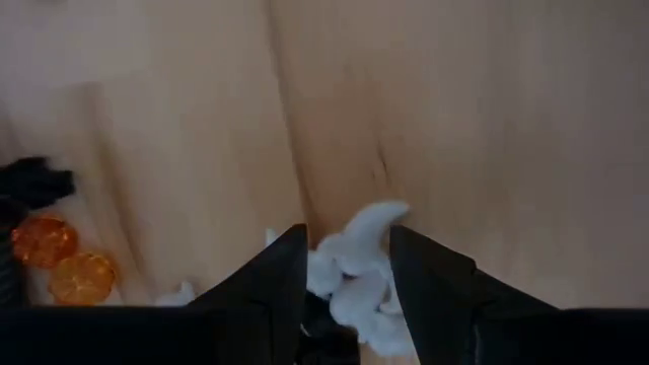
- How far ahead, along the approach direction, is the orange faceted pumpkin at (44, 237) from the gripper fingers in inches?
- 0.9 inches.
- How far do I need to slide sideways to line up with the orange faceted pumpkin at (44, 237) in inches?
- Left 5.1 inches.
